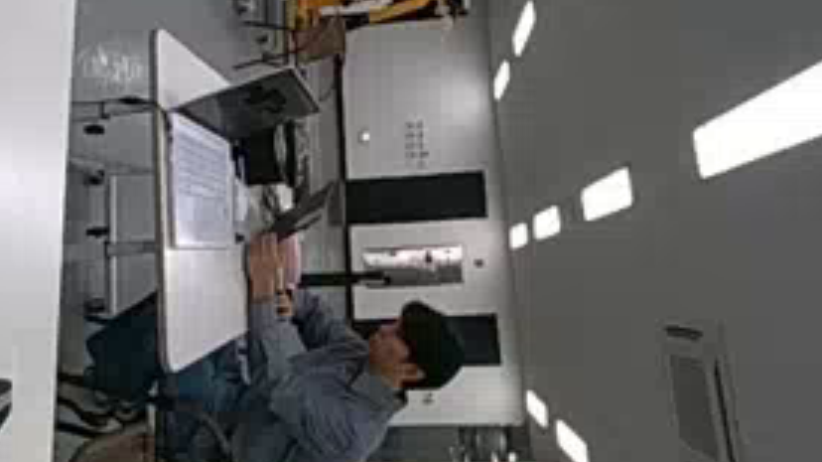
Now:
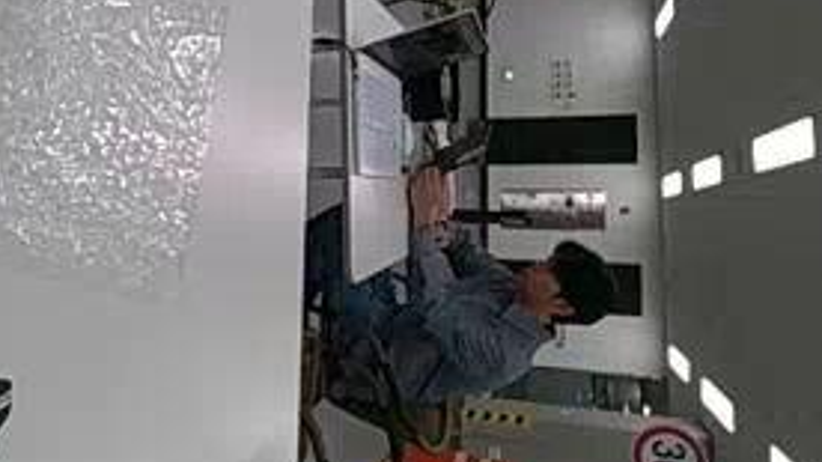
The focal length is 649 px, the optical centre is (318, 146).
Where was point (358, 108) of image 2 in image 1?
[174, 173]
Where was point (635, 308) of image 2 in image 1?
[495, 357]
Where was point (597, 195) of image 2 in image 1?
[453, 249]
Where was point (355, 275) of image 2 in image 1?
[177, 362]
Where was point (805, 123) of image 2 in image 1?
[622, 173]
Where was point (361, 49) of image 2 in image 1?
[176, 108]
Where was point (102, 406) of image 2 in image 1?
out of view
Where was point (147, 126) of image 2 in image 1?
out of view
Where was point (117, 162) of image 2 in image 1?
out of view
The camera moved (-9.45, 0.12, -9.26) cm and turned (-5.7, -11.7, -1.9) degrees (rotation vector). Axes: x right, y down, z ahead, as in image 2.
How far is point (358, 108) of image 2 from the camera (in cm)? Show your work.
Match in image 1: (174, 173)
Lens distortion: small
Corrected for the turn = (174, 173) rotated by (5.7, 11.7, 1.9) degrees = (309, 106)
Shift in x = 309 - 358 = -49 px
Pixels from centre = 309 - 318 = -9 px
Depth = (focal length * move right - pixels from centre * move ahead) / shift = (649 * (-9.45) - (-9) * (-9.26)) / (-49) = (-6133.05 - 83.34) / (-49) = -6216.39 / (-49) = 126.9 cm
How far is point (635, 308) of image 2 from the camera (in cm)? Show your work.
Match in image 1: (495, 357)
Lens distortion: small
Corrected for the turn = (495, 357) rotated by (5.7, 11.7, 1.9) degrees = (634, 309)
Shift in x = 634 - 635 = -1 px, too small to triangulate
Depth by eye: about 694.5 cm
